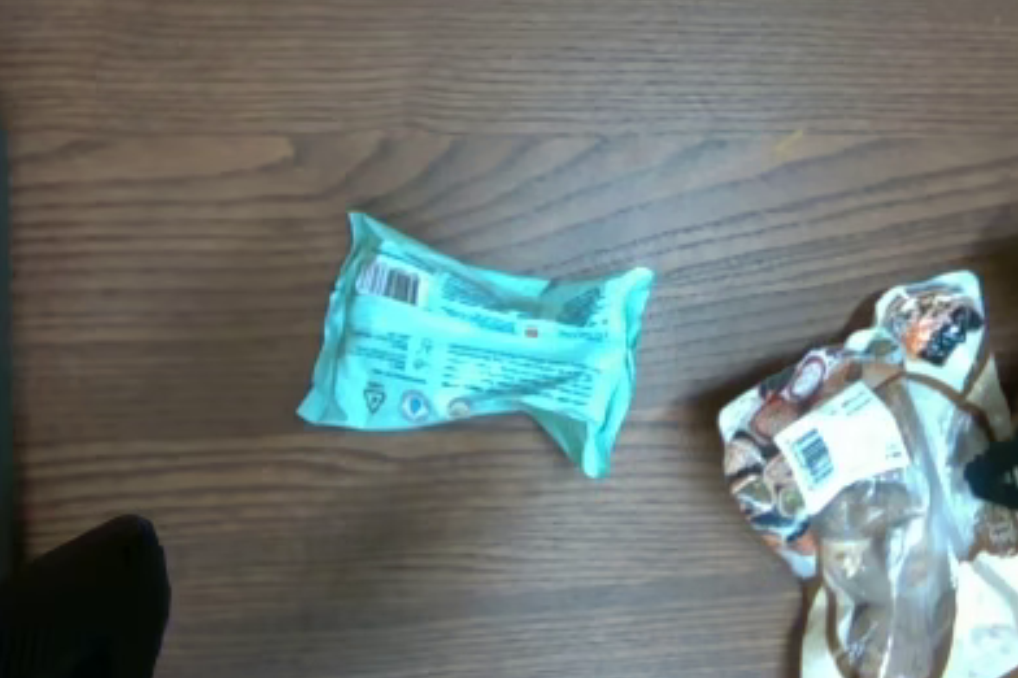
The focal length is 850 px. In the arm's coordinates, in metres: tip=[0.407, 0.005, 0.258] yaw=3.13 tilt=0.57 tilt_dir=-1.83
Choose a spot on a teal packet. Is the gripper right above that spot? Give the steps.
Teal packet: at (458, 341)
Spot straight below the gripper: (497, 412)
Gap right in the picture ≈ -0.015 m
Gap up in the picture ≈ 0.027 m
Picture right, in the arm's axes = (cos(yaw), sin(yaw)) = (cos(3.13), sin(3.13)) = (-1.000, 0.012)
Picture up, in the arm's axes = (-sin(yaw), cos(yaw)) = (-0.012, -1.000)
Move = gap right × picture right + gap up × picture up = -0.015 × (-1.000, 0.012) + 0.027 × (-0.012, -1.000) = (0.015, -0.027) m
Goal = tip + move = (0.407, 0.005) + (0.015, -0.027) = (0.422, -0.022) m
Length of the move = √(0.015² + (-0.027)²) = 0.031 m
Lined up (within 0.02 m)? 0.031 ≥ 0.02, so no
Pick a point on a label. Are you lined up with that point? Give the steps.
Label: at (840, 445)
Spot straight below the gripper: (497, 412)
Gap right in the picture ≈ 0.142 m
Gap up in the picture ≈ -0.014 m
Picture right, in the arm's axes = (cos(yaw), sin(yaw)) = (cos(3.13), sin(3.13)) = (-1.000, 0.012)
Picture up, in the arm's axes = (-sin(yaw), cos(yaw)) = (-0.012, -1.000)
Move = gap right × picture right + gap up × picture up = 0.142 × (-1.000, 0.012) + (-0.014) × (-0.012, -1.000) = (-0.142, 0.016) m
Goal = tip + move = (0.407, 0.005) + (-0.142, 0.016) = (0.265, 0.021) m
Length of the move = √((-0.142)² + 0.016²) = 0.143 m
Lined up (within 0.02 m)? 0.143 ≥ 0.02, so no
